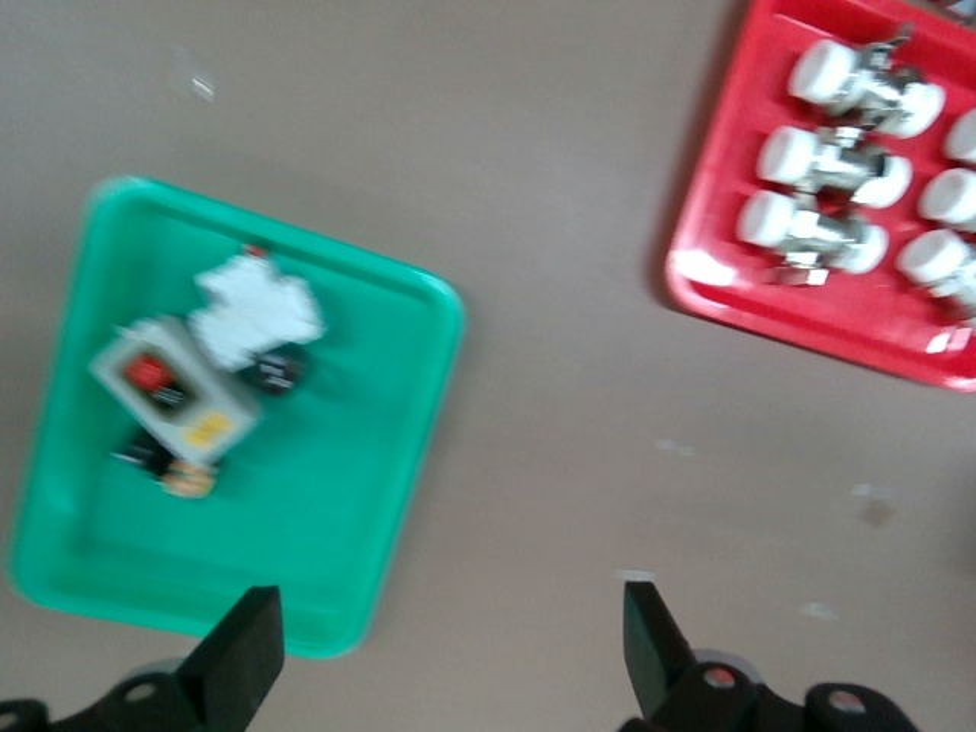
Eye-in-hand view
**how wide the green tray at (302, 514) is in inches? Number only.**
10.4

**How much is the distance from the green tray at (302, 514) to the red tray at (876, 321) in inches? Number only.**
20.6

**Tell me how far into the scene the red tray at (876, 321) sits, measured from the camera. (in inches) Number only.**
20.5

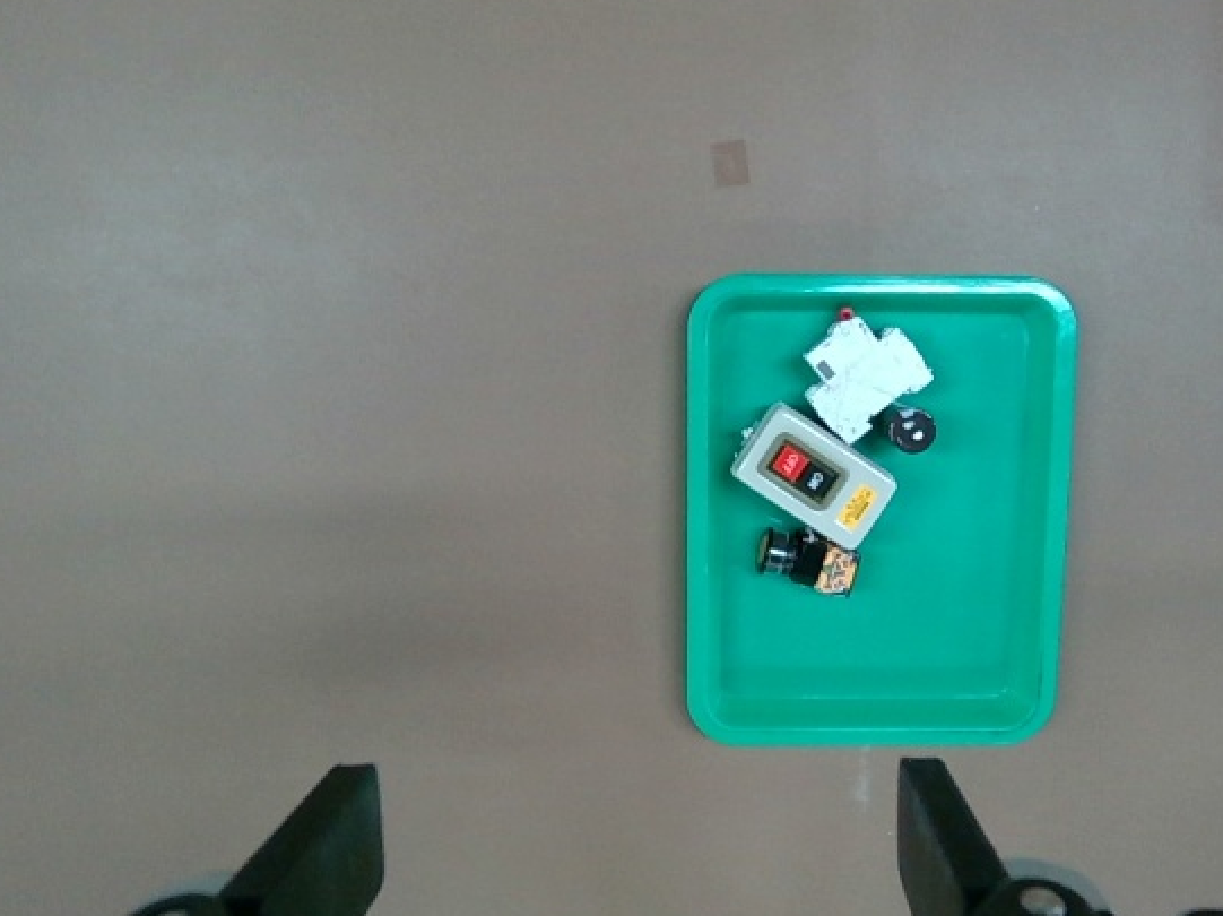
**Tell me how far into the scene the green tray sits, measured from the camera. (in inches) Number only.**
25.2

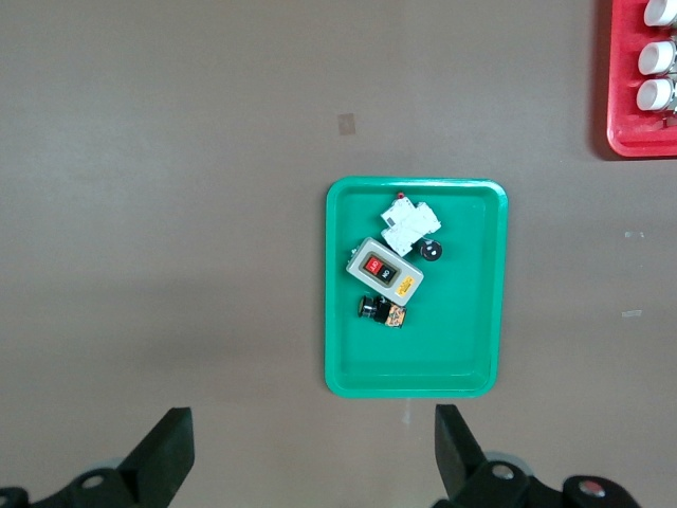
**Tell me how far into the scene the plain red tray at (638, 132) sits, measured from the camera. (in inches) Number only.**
23.9

